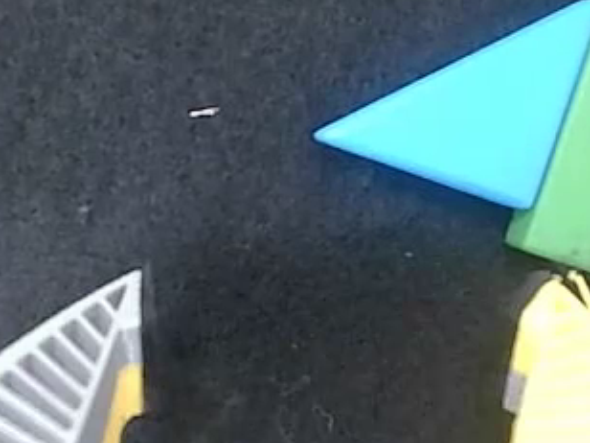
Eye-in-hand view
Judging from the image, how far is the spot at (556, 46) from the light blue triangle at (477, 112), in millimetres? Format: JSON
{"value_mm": 15}
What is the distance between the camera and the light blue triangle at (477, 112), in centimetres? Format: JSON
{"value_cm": 13.1}
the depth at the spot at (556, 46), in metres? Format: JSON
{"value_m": 0.132}
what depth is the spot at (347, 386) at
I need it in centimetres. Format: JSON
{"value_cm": 14.2}
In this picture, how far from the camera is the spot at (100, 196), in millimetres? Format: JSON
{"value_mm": 132}
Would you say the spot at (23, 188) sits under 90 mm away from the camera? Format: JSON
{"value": false}
